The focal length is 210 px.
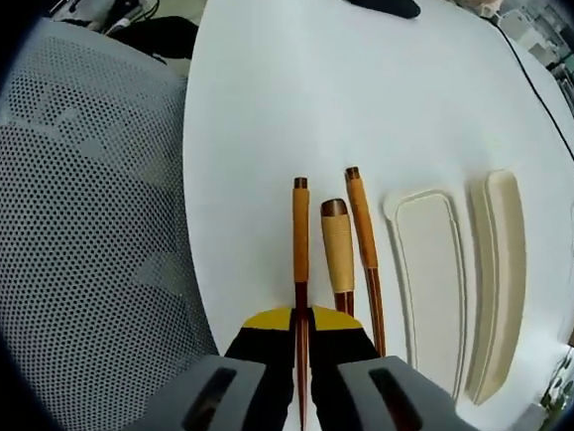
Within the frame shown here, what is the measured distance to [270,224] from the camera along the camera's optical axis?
12.6cm

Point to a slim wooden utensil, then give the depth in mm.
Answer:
(300, 250), 119 mm

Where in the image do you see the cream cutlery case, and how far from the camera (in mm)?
(431,280), 112 mm

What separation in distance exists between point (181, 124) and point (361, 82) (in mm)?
155

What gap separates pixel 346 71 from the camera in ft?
0.432

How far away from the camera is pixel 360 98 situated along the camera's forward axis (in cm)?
12.9

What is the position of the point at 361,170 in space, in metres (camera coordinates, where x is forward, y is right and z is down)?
(0.124, 0.047, -0.028)

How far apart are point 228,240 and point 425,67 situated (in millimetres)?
228

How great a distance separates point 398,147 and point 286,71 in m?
0.102

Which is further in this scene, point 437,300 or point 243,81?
point 243,81

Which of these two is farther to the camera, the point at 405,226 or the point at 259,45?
the point at 259,45

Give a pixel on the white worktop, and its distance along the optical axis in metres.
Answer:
(268, 101), 0.134 metres

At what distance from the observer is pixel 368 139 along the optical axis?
0.412ft

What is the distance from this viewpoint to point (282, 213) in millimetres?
126

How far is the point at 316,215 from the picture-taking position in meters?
0.124

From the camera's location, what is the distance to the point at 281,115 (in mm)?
132

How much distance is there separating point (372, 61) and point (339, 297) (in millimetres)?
185

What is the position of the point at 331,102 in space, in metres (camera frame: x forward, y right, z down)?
(0.130, 0.031, -0.079)

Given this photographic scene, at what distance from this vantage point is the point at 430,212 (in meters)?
0.117

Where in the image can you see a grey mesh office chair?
[79, 230]
